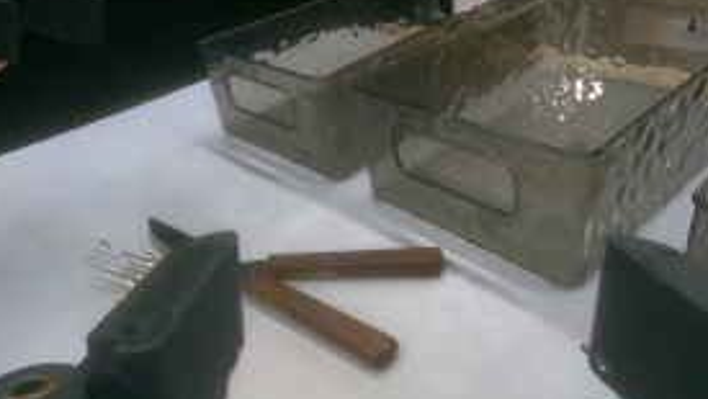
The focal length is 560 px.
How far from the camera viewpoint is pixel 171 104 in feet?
1.857

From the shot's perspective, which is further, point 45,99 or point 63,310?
point 45,99

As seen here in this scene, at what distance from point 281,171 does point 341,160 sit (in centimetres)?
5.4

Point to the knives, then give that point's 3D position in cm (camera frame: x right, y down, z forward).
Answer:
[356, 266], at (0.2, 3.6, 30.1)

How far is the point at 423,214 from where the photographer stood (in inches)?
13.15

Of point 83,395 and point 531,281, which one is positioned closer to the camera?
point 83,395

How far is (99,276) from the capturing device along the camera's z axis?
339mm

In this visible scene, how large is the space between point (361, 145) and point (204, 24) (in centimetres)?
83.3

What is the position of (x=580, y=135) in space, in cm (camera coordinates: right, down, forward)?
(16.2, -4.6, 39.8)

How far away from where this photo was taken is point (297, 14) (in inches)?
19.93

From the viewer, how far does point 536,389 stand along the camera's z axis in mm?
226

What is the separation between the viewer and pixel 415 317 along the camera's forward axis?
0.271 meters

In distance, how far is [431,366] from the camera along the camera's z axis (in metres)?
0.244

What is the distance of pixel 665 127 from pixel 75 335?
32.1 cm

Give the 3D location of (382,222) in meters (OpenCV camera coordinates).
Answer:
(0.018, 0.015, 0.345)

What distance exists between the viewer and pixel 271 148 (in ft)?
1.430

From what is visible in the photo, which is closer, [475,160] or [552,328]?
[552,328]

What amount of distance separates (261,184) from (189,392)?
1.115 ft
